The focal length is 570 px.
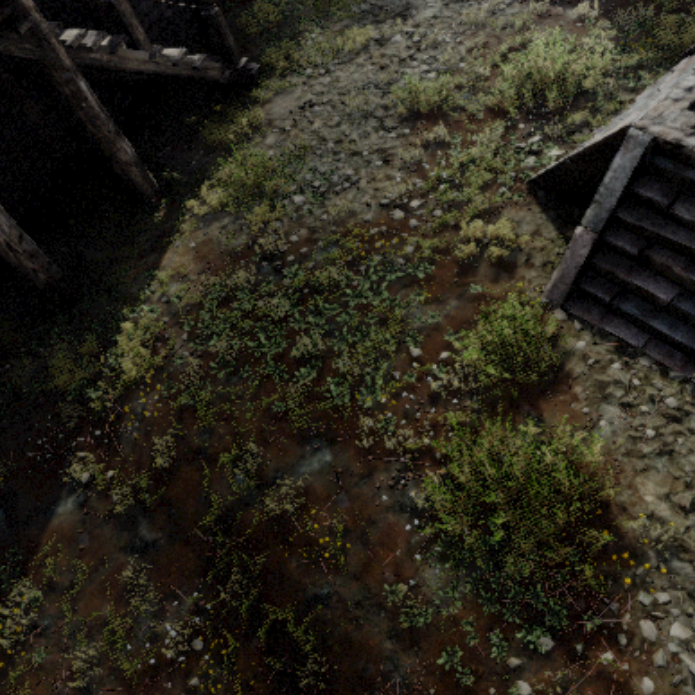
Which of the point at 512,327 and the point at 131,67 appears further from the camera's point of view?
the point at 131,67

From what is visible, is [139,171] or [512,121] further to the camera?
[139,171]

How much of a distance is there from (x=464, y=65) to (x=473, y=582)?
373 inches

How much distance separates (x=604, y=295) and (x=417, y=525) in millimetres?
3615

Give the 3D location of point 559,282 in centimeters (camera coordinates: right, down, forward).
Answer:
(275, -83, 720)

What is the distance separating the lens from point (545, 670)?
5041 millimetres

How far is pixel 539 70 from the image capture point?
9339mm

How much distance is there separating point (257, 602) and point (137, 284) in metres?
5.54

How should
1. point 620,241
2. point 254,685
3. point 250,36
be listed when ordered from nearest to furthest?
point 254,685 → point 620,241 → point 250,36

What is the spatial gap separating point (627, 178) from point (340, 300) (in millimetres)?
4057

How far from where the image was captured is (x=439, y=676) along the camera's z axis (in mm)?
5341

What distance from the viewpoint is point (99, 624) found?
696 cm

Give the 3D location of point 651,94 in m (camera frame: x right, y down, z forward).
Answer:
(4.63, -3.85, 8.44)

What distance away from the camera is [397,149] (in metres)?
10.0

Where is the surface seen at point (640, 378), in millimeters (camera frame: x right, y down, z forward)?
(3431, 356, 6394)

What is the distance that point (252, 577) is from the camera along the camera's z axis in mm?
6647

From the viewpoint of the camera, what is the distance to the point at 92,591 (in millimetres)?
7196

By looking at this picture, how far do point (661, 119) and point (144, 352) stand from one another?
7.47 m

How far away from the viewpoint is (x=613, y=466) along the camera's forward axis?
19.4 feet

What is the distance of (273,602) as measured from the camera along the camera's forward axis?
644cm

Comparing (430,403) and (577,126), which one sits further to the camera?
(577,126)

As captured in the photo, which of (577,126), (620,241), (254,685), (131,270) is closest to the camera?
(254,685)

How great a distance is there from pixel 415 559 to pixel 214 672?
2.61 meters
